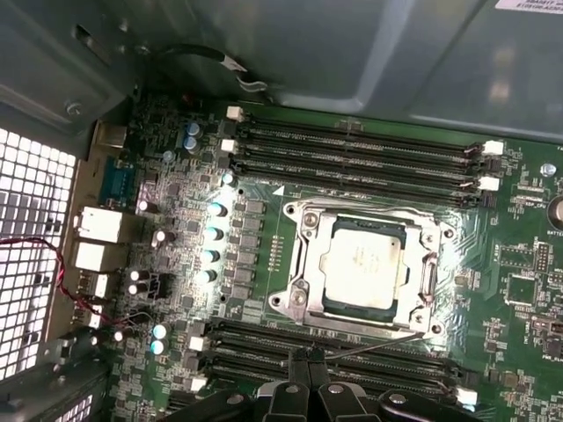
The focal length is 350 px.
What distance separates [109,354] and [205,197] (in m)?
0.114

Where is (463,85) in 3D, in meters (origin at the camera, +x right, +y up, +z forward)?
(0.086, 0.061, 0.161)

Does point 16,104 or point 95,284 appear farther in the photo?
point 95,284

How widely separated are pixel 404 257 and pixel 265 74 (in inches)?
5.05

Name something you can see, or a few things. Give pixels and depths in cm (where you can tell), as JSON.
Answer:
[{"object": "thin wire locking lever", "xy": [380, 345]}, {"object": "cpu cover", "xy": [313, 231], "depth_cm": 20.6}]

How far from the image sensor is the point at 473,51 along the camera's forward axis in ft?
0.444

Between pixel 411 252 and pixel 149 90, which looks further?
pixel 149 90

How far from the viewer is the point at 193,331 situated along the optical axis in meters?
0.193

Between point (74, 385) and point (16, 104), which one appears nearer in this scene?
point (16, 104)

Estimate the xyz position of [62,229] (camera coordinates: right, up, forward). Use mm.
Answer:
(-115, -7, 183)

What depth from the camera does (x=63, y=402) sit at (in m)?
0.177

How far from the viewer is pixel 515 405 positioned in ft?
0.639

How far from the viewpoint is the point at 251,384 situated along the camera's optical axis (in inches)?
8.02

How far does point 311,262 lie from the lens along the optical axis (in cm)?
20.3

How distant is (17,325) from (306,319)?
14.7cm

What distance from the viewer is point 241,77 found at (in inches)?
7.57

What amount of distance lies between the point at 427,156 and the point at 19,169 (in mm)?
210

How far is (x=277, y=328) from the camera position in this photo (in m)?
0.206
